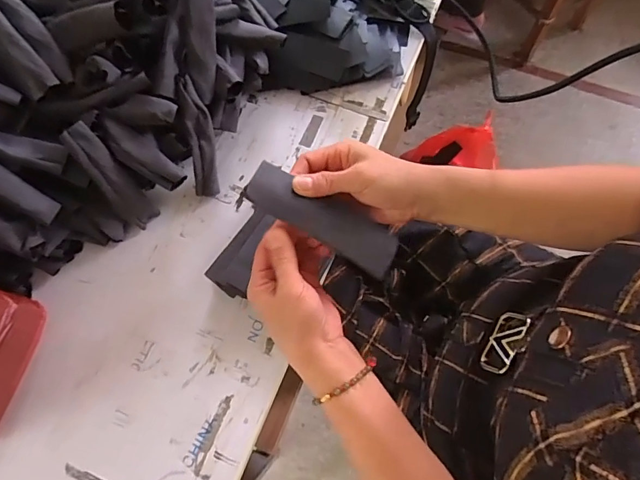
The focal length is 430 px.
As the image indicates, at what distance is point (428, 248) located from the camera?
0.586 m

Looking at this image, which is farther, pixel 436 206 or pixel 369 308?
pixel 369 308

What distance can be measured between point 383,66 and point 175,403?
1.660 feet

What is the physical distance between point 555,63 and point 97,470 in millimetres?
1717

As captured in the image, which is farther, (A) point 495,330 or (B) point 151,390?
(B) point 151,390

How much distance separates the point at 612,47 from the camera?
156.7 centimetres

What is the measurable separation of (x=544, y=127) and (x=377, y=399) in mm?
1382

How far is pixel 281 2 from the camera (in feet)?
1.937

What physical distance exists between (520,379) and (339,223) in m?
0.191

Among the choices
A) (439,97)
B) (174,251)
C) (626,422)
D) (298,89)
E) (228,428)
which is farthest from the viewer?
(439,97)

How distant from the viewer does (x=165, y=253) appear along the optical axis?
539 millimetres

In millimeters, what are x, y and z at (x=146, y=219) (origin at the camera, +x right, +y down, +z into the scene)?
(-220, -27, 544)

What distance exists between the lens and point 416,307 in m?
0.631

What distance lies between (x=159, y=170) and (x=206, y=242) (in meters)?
0.102

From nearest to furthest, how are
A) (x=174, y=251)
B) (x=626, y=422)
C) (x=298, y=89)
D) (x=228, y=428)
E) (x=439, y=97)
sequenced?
(x=626, y=422) → (x=228, y=428) → (x=174, y=251) → (x=298, y=89) → (x=439, y=97)

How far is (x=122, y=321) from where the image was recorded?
1.717ft

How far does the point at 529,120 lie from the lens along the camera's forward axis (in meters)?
1.435

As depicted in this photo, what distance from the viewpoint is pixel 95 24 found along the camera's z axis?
45.3 cm

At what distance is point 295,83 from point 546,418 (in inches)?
19.29

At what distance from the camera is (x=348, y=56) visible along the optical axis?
581mm

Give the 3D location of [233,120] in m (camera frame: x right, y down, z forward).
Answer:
(-0.113, -0.157, 0.554)

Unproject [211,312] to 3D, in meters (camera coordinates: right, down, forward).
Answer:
(-0.128, 0.085, 0.514)

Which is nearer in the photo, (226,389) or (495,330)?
(495,330)
